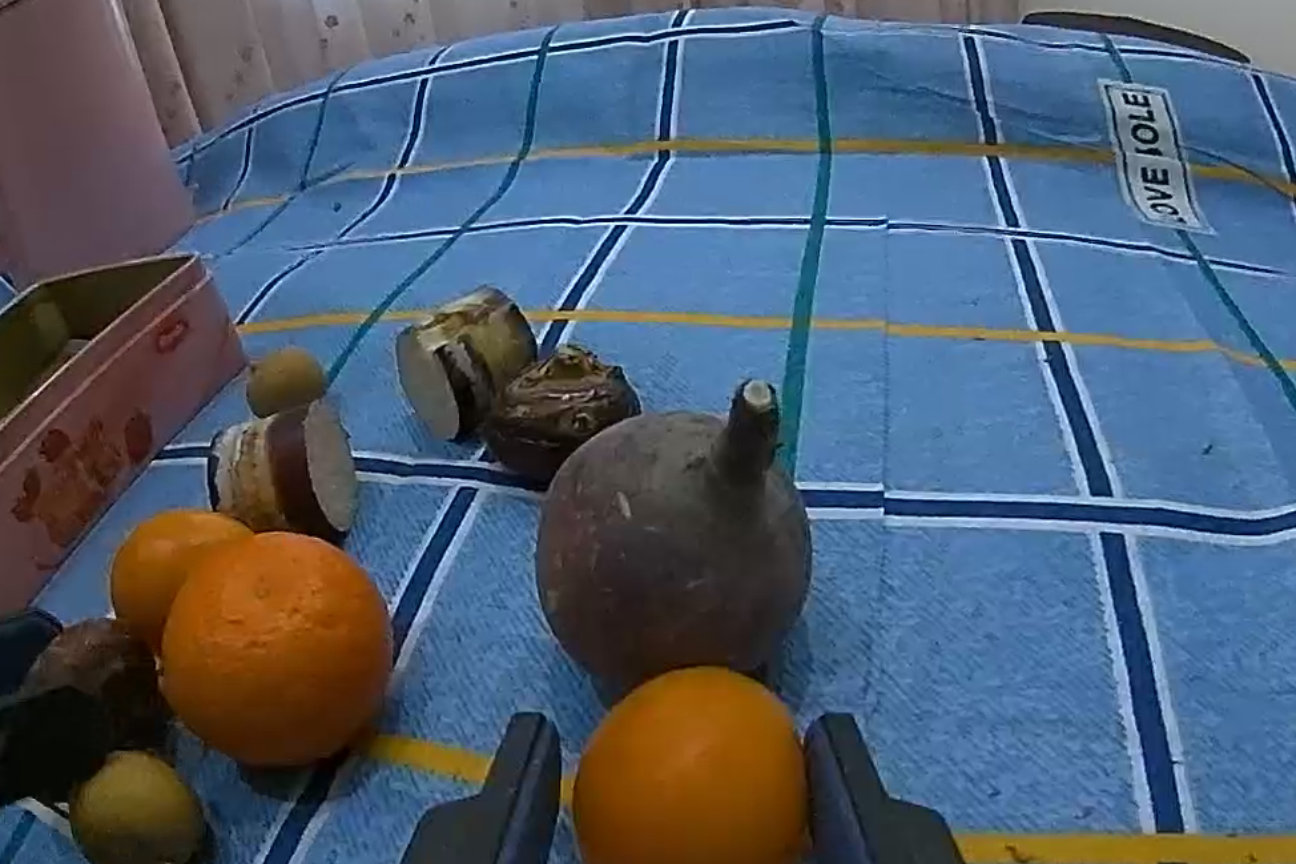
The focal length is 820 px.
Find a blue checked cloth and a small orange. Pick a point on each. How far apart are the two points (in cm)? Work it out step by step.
Blue checked cloth: pixel (1215, 573), depth ≈ 14.7 cm
Small orange: pixel (691, 776), depth ≈ 10.3 cm
Offset in the image plane ≈ 11.6 cm
Depth offset = 14.7 - 10.3 = 4.4 cm
Total distance = √(offset in the image plane² + depth offset²) = √(11.6² + 4.4²) = 12.4 cm
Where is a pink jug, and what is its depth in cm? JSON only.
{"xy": [55, 109], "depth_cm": 34.2}
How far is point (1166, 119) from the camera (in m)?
0.30
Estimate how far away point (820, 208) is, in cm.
30.8
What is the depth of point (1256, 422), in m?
0.18
